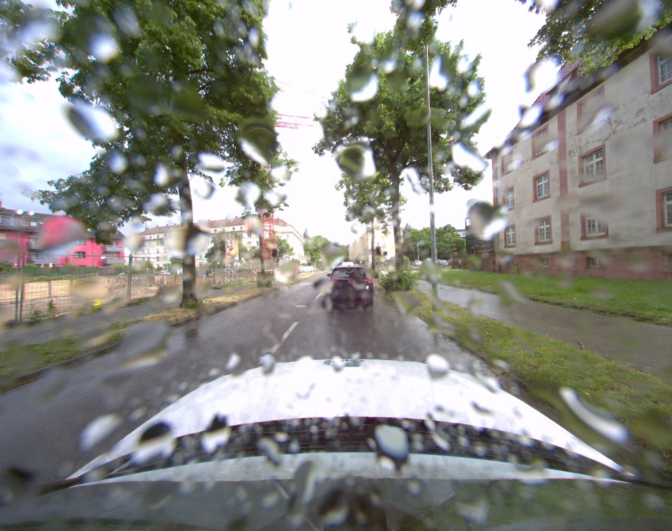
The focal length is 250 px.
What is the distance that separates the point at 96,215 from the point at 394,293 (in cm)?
1116

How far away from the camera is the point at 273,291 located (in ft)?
55.4

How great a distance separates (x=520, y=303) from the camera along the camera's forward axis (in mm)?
8178

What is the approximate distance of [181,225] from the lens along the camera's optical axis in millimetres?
9026

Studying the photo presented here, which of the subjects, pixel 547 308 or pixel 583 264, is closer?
pixel 547 308

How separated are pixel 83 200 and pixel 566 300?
1409 centimetres

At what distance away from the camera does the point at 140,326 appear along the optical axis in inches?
257

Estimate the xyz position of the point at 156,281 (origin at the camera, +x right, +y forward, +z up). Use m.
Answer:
(-43.14, 58.82, -3.95)

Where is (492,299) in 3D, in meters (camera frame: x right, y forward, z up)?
(5.53, 9.13, -1.26)

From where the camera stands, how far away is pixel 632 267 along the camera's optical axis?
13196 millimetres

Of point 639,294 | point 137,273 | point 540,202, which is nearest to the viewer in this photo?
point 639,294

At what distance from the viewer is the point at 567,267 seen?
1696 centimetres

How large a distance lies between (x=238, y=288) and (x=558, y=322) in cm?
1735

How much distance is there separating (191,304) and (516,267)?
24.4 m

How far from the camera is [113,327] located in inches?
250

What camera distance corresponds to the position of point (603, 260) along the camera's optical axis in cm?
1464

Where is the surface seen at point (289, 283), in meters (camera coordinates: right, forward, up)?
(-4.77, 23.37, -1.73)

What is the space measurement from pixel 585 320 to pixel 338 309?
6.34 meters

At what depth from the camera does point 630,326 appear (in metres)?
5.11

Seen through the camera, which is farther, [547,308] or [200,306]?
[200,306]

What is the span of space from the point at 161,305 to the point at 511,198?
26798 mm

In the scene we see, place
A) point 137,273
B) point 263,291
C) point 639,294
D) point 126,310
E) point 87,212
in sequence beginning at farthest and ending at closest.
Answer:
point 137,273 → point 263,291 → point 126,310 → point 639,294 → point 87,212

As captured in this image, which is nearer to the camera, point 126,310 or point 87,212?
point 87,212
